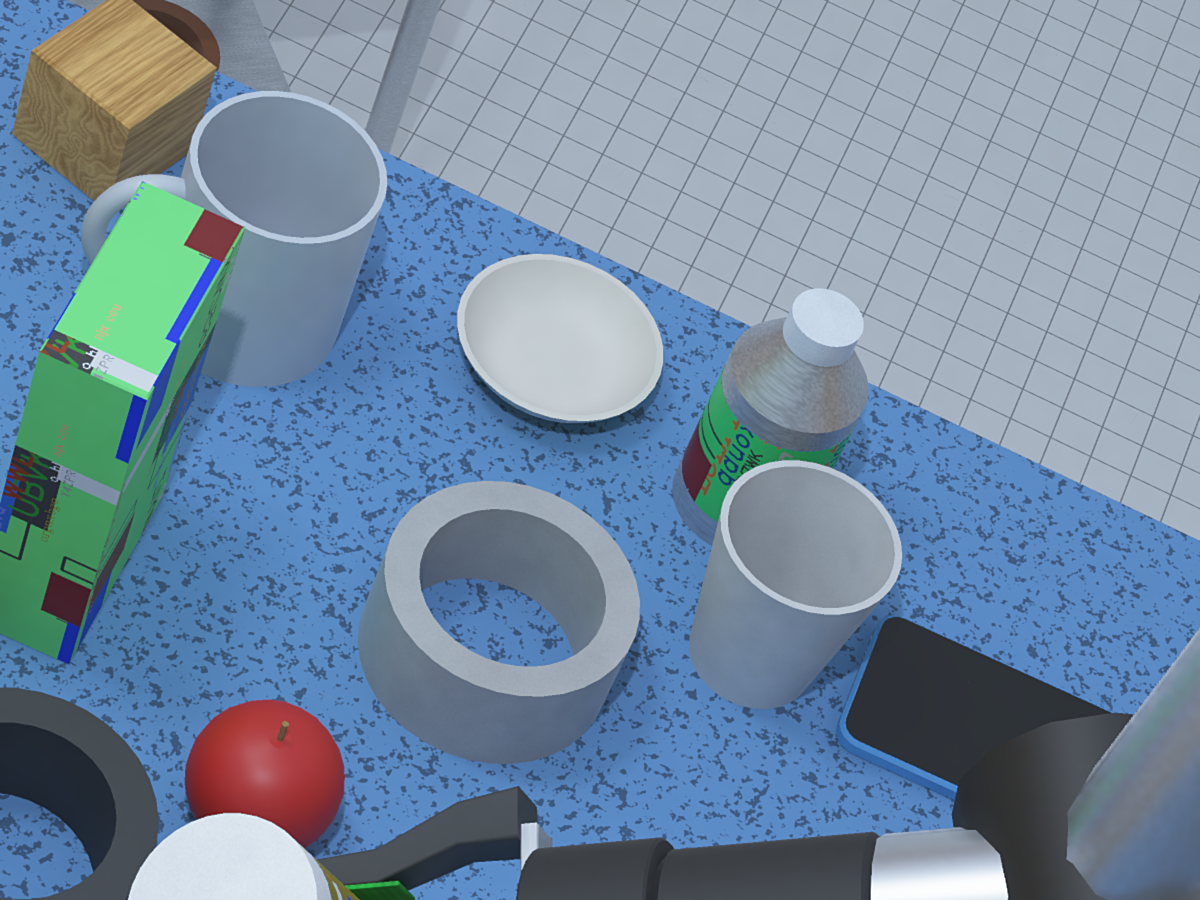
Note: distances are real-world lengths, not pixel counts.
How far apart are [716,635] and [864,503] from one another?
0.080 m

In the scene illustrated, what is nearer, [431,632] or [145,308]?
[145,308]

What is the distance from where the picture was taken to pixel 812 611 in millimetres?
1609

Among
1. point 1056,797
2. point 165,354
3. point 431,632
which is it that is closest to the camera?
point 1056,797

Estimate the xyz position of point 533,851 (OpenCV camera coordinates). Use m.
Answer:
(-0.021, 0.127, 1.307)

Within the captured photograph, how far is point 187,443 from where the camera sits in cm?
168.4

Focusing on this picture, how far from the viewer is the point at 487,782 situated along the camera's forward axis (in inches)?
63.83

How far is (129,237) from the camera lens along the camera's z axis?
151.8cm

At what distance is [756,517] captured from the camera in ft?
5.470

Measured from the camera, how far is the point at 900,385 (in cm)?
302.9

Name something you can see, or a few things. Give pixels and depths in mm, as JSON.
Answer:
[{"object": "bowl", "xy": [559, 338], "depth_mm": 1768}, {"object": "mug", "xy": [281, 191], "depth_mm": 1732}]

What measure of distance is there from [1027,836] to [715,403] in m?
0.466

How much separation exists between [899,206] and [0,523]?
1667mm

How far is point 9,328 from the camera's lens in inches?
66.79

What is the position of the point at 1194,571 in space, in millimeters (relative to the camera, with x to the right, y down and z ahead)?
(258, 53, 1789)

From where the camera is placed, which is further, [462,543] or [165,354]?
[462,543]

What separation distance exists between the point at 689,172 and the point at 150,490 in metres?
1.529

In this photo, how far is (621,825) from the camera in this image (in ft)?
5.334
